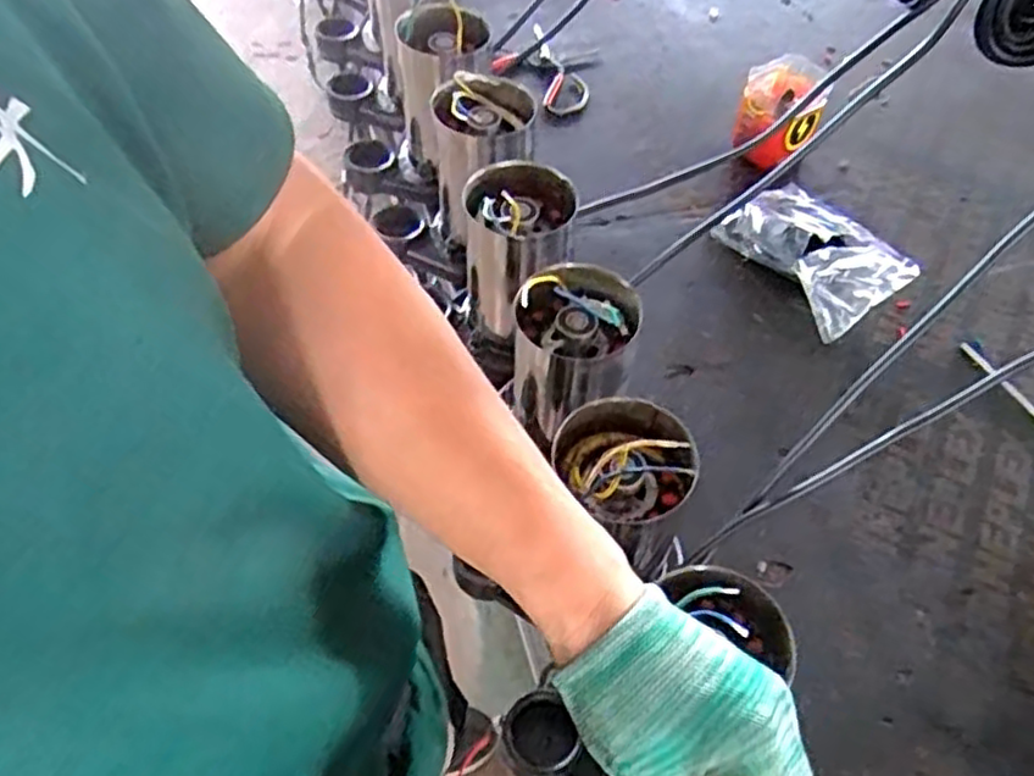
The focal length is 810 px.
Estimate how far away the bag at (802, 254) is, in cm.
87.6
